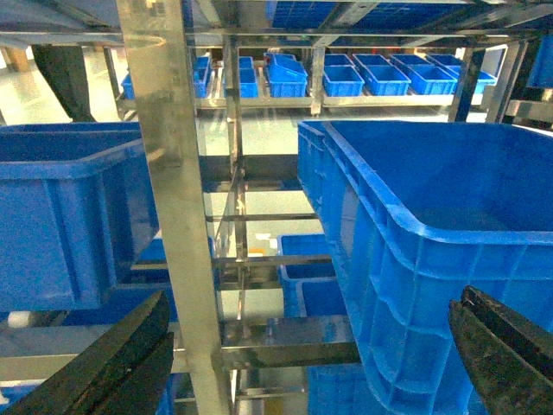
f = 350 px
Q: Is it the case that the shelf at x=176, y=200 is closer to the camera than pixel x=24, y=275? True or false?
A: True.
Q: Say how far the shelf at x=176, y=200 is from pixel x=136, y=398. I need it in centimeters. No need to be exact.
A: That's roughly 20 centimeters.
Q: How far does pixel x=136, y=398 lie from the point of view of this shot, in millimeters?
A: The camera is 81 millimeters from pixel x=136, y=398.
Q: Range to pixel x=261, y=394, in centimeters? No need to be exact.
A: I'd say 96 centimeters.
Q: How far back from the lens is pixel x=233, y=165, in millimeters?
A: 1003 millimeters or so.
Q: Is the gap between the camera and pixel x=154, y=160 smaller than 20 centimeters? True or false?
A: False.
